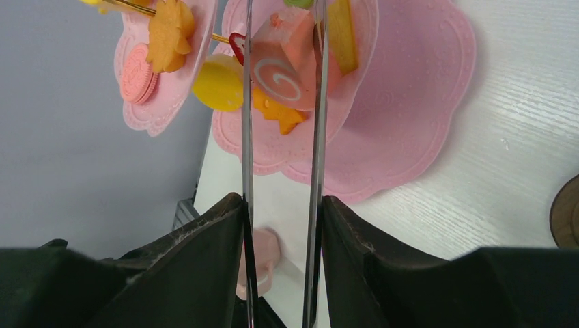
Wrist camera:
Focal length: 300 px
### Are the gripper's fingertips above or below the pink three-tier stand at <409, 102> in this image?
below

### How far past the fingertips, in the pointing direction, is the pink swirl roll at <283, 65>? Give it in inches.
approximately 2.1 in

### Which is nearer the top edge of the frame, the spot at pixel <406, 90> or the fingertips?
the spot at pixel <406, 90>

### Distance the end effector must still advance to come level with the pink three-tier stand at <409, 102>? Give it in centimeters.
approximately 14.2 cm

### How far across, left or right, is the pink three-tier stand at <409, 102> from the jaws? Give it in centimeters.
11.8 cm right

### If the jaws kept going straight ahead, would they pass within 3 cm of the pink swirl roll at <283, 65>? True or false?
false

